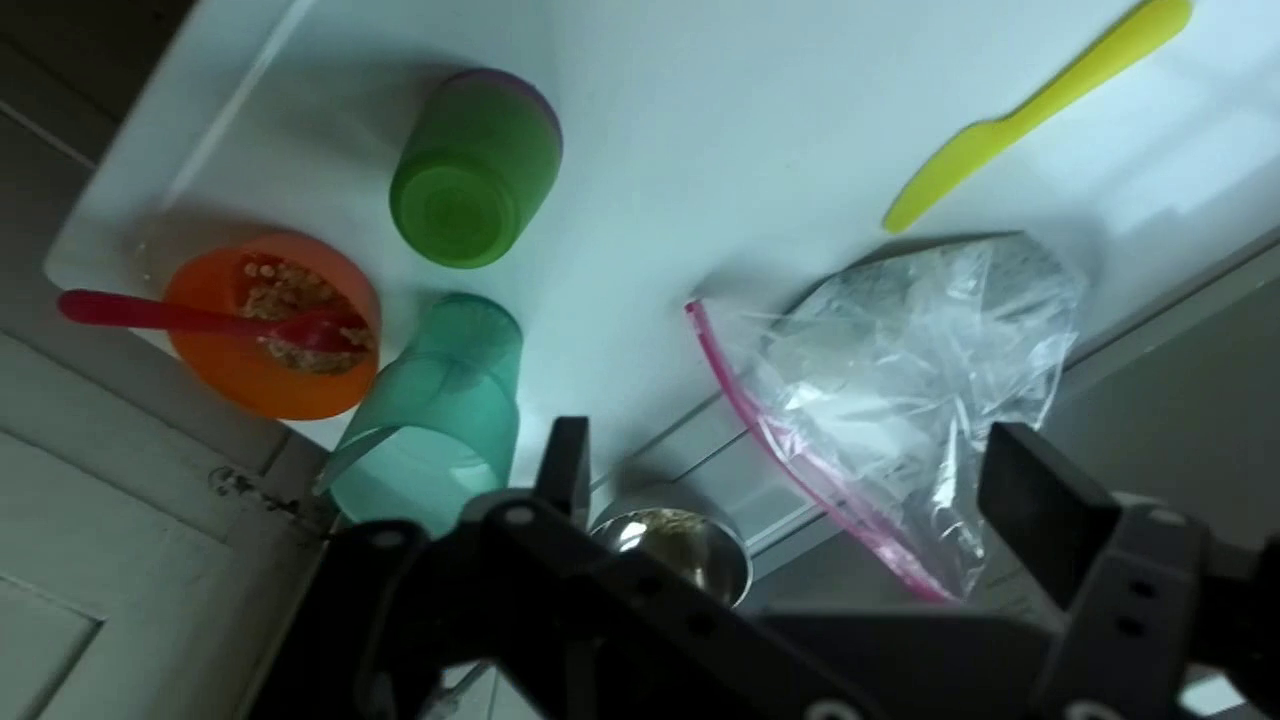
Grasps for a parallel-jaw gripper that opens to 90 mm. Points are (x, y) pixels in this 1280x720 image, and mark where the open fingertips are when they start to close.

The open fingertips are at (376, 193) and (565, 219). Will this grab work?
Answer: Yes

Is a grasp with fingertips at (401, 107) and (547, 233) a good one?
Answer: Yes

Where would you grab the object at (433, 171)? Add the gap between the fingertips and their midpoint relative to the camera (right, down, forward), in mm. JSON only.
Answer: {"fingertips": [[390, 125], [551, 223]], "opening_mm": 83, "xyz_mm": [-80, -87, 341]}

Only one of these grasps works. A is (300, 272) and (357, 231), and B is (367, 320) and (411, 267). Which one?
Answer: A

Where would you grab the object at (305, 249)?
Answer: [[320, 288], [370, 232]]

